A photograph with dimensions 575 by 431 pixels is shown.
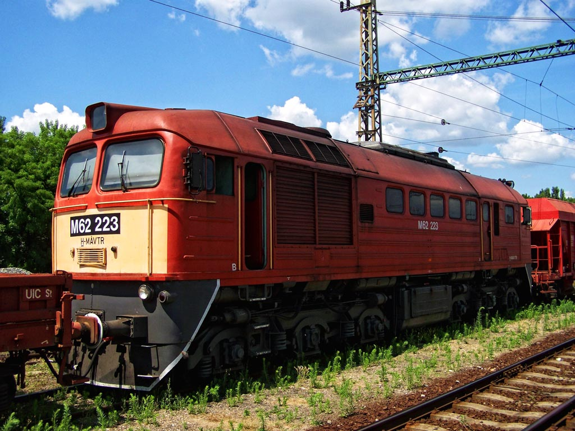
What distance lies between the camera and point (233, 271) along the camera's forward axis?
297 inches

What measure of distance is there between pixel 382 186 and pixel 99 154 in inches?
214

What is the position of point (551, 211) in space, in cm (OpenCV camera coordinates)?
(930, -15, 1905)

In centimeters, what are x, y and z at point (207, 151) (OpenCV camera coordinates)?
(-109, -88, 739)

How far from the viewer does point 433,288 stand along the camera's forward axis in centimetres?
1216

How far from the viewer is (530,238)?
18172 millimetres

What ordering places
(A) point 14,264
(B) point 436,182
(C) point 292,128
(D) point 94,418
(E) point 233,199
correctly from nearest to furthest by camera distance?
(D) point 94,418 < (E) point 233,199 < (C) point 292,128 < (B) point 436,182 < (A) point 14,264

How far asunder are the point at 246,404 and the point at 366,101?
15942 mm

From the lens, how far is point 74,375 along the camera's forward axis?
673 centimetres

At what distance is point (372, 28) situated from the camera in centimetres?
2116

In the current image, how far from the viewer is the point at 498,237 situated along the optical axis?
14.9 metres

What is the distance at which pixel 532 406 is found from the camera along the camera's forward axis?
7.00 meters

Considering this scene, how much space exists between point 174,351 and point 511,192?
12.8m

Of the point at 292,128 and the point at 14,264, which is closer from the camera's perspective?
the point at 292,128

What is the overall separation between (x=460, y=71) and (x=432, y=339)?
13.1m

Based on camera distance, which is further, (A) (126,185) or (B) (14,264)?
(B) (14,264)

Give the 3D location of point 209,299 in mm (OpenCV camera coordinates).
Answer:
(-1023, 1111, 7117)

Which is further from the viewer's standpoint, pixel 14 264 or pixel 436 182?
pixel 14 264

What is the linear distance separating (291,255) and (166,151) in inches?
101

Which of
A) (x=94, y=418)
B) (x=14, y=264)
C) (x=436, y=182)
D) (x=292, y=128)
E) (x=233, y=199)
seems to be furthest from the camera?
(x=14, y=264)

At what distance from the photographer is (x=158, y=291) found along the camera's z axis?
6992 mm

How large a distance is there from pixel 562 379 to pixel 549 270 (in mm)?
10781

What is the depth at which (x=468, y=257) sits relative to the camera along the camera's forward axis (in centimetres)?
1346
